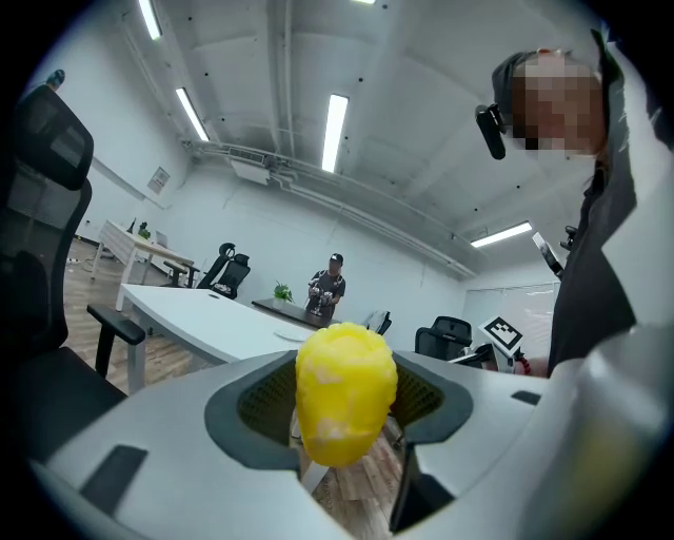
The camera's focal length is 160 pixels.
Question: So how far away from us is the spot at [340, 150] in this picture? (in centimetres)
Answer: Its depth is about 282.7 cm.

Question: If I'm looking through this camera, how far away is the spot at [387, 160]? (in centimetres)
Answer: Close to 275.1 cm.

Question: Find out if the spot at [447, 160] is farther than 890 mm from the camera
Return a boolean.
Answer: True

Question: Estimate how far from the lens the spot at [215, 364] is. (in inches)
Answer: Maybe 11.8 in.

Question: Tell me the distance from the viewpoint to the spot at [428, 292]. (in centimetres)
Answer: Approximately 377.9 cm.

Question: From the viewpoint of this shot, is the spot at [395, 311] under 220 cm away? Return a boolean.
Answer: False

